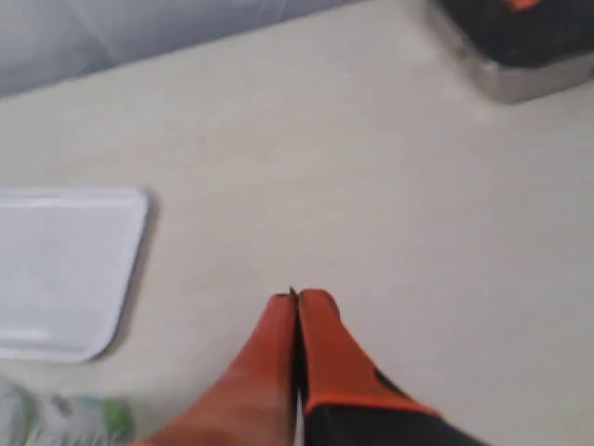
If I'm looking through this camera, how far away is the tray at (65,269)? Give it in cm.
About 48.1 cm.
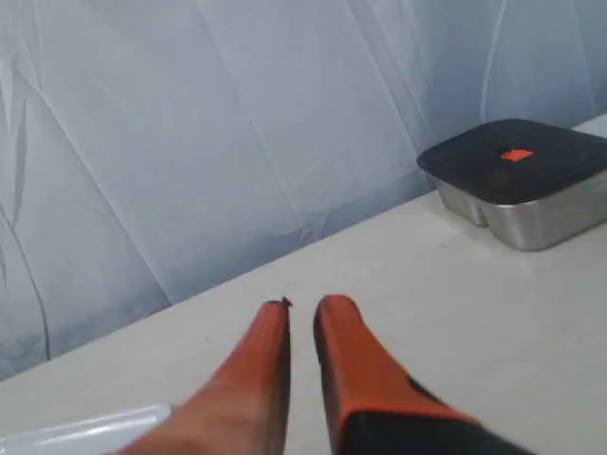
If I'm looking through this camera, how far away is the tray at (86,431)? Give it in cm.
About 49.2 cm.
